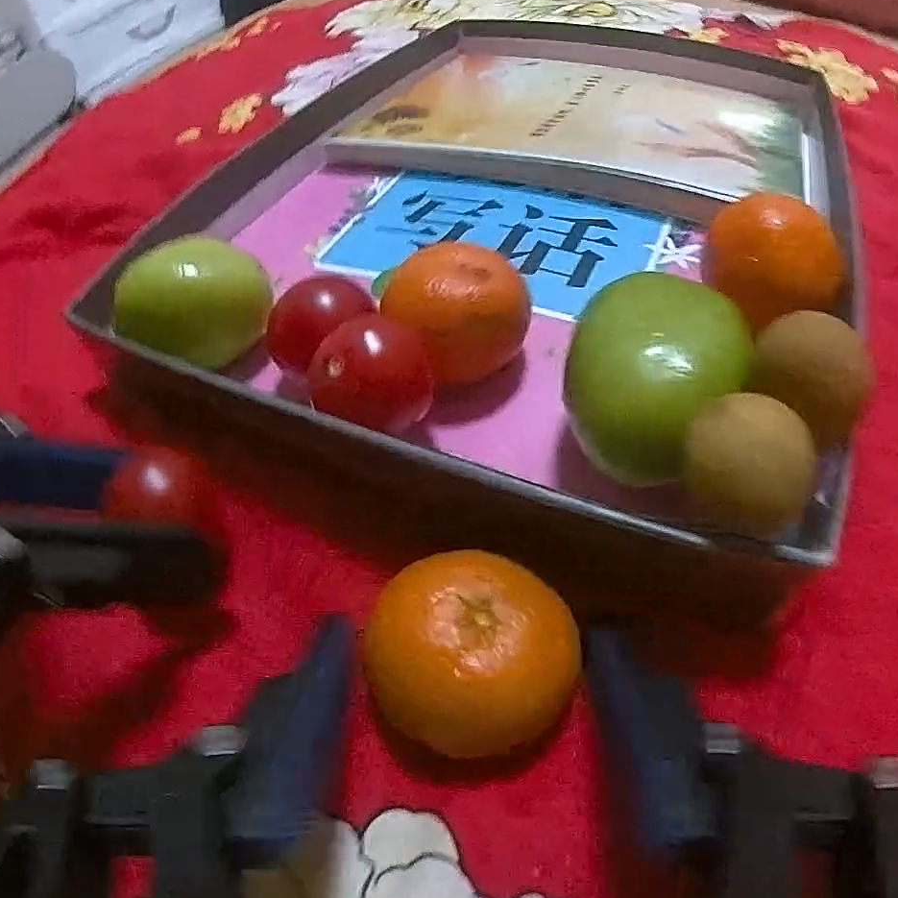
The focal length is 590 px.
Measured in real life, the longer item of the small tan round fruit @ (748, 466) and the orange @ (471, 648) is the orange.
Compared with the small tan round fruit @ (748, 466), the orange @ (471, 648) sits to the left in the photo.
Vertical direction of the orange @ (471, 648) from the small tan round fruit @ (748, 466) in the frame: down
